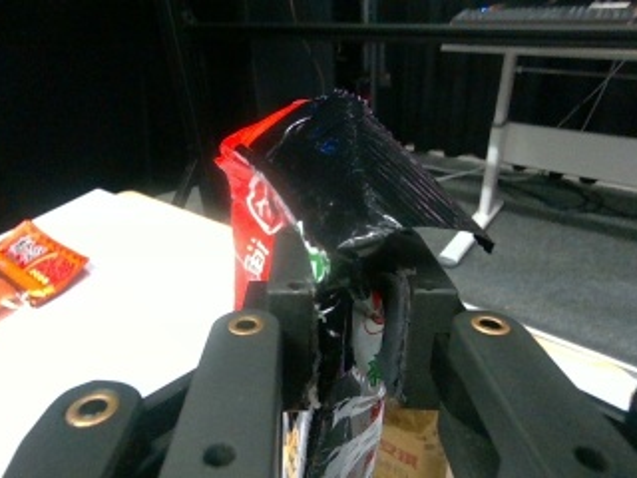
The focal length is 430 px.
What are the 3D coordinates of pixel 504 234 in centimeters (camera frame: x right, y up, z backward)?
(70.6, 1.9, -167.4)

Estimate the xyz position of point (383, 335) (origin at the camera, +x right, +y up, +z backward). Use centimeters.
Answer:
(1.4, -2.0, -9.2)

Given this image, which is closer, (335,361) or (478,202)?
(335,361)

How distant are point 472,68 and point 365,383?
2133 mm

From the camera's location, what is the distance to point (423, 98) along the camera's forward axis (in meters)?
2.147

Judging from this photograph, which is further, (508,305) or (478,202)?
(478,202)

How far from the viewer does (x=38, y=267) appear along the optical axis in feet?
1.809

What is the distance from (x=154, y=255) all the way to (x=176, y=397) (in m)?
0.548

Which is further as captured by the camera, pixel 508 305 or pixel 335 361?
pixel 508 305

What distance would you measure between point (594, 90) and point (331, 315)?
188.4cm

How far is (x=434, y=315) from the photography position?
7.9 cm

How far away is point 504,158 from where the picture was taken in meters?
1.635

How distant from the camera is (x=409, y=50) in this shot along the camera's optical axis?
205.5 cm

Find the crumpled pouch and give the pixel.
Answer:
(327, 170)

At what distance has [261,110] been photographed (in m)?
1.627

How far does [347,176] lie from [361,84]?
199.4cm

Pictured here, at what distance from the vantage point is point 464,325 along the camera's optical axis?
73mm

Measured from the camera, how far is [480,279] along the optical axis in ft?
4.809
